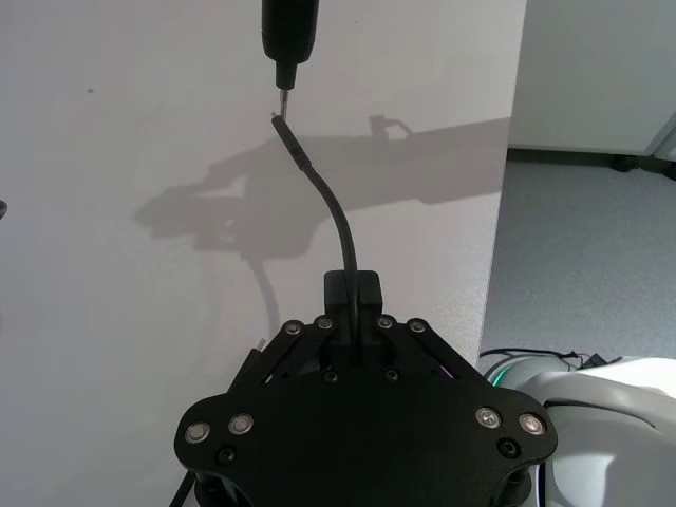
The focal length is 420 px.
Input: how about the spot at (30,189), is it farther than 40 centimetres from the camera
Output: no
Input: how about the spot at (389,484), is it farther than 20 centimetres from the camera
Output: no
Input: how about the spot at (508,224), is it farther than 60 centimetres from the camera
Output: yes
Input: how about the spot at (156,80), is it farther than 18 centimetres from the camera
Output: yes
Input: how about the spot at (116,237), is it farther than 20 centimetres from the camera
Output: yes
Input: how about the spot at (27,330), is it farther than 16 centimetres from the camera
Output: yes
